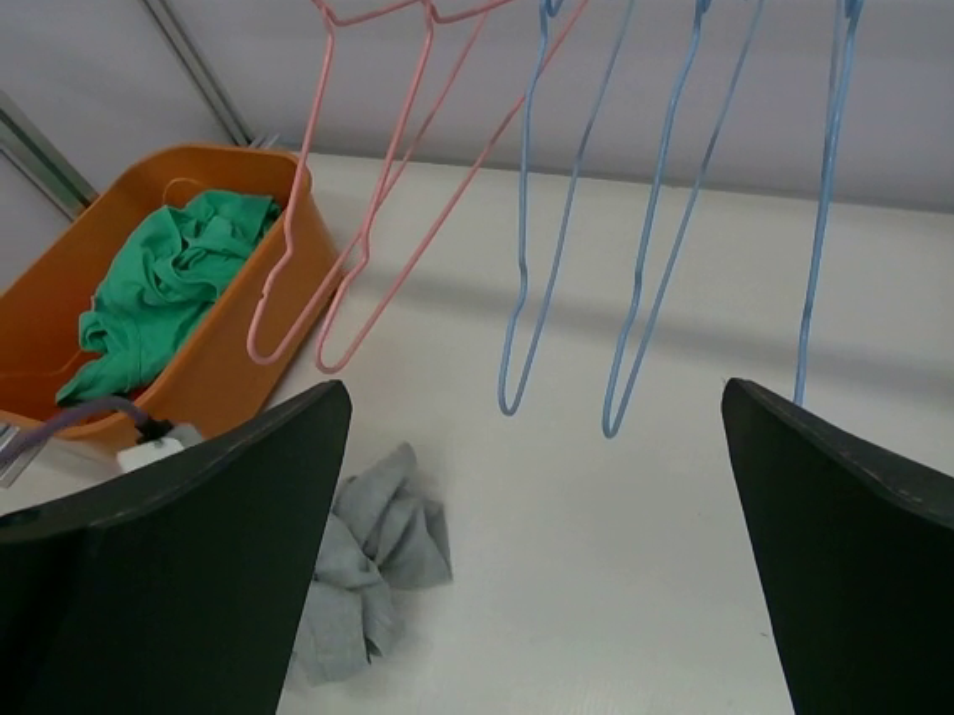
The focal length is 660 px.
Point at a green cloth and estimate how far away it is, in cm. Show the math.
Position in the image: (185, 254)
Opposite edges: (75, 402), (229, 192)
Size in pixels = √((229 - 75)² + (402 - 192)²) = 260 px
Real size ≈ 26.7 cm
Distance from the camera = focal length · real size / size in pixels = 660 · 26.7 / 260 = 67.8 cm
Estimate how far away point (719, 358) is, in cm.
69.9
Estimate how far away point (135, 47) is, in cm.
92.4
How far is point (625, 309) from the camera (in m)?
0.758
